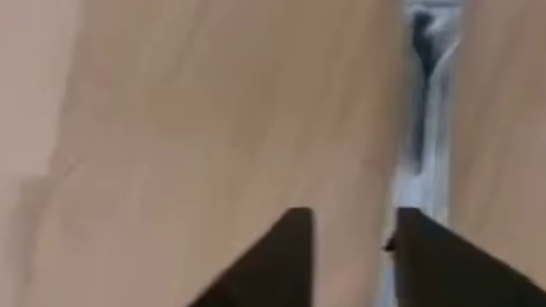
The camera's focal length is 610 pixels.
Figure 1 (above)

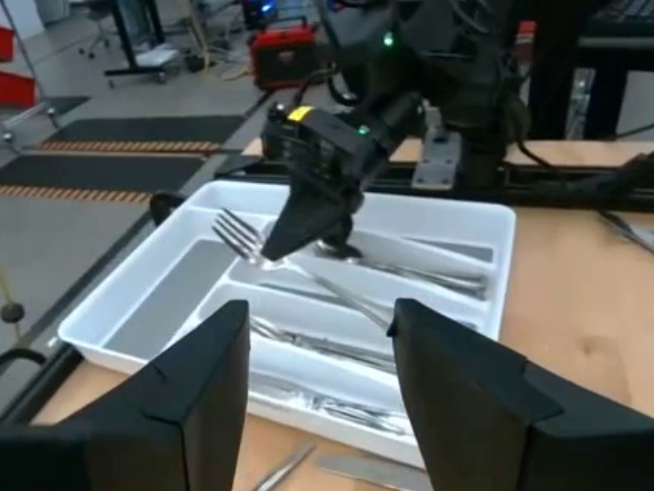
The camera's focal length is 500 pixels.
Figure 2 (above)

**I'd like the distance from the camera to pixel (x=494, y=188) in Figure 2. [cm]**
63.1 centimeters.

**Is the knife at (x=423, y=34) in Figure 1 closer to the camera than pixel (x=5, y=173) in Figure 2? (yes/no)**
Yes.

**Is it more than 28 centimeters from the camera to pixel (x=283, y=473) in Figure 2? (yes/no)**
Yes.

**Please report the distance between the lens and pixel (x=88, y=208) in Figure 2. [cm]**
250.8 centimeters.

